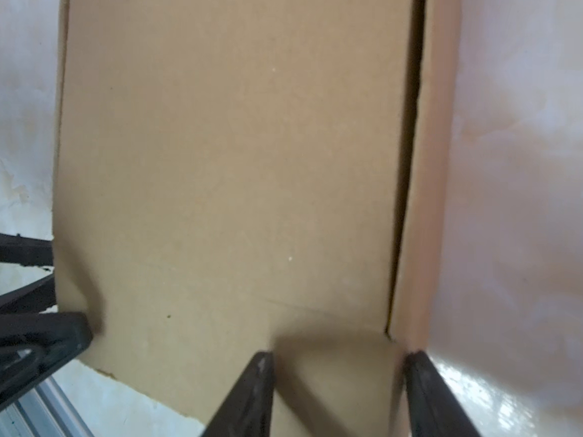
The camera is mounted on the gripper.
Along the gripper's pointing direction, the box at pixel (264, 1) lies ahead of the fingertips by 4.5 centimetres.
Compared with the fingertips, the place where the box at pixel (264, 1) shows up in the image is higher.
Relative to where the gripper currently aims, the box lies 1.9 centimetres to the left and 8.7 centimetres up.
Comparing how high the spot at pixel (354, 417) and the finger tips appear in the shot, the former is lower.
